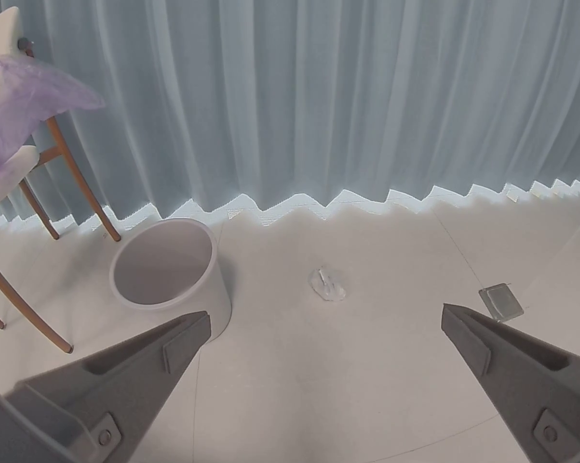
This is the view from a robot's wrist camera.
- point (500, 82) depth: 51.0 cm.
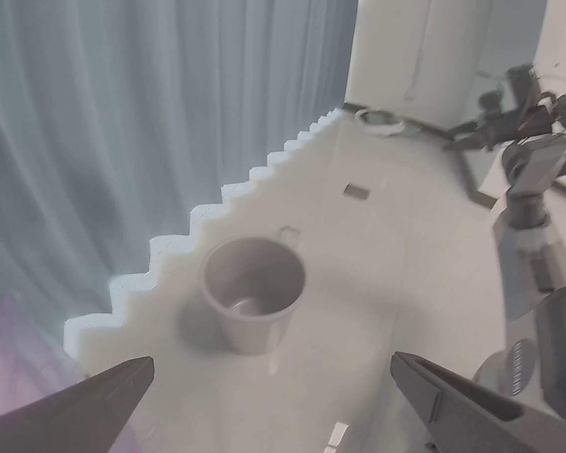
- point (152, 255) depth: 79.1 cm.
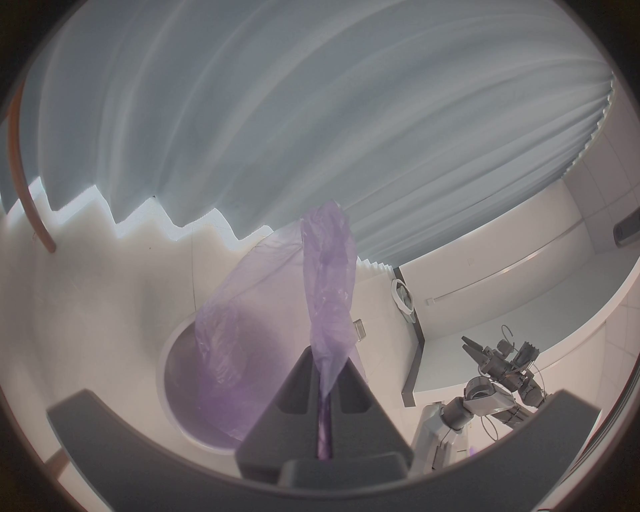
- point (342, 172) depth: 48.4 cm.
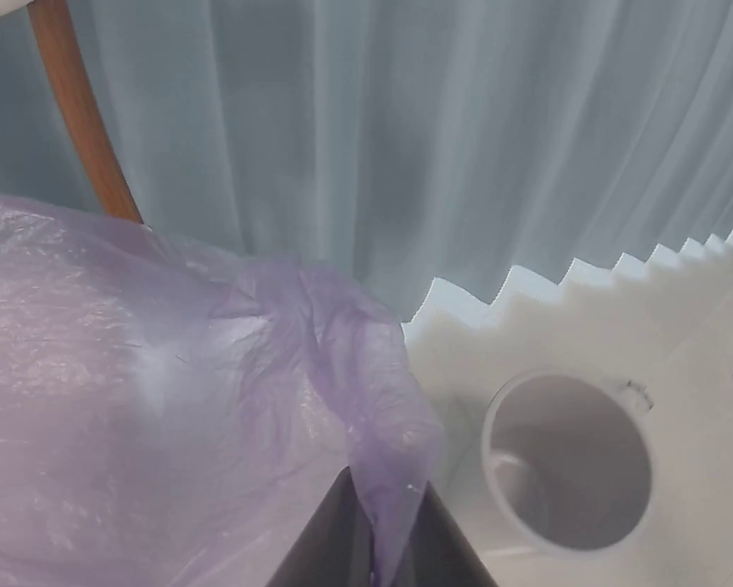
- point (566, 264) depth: 75.0 cm.
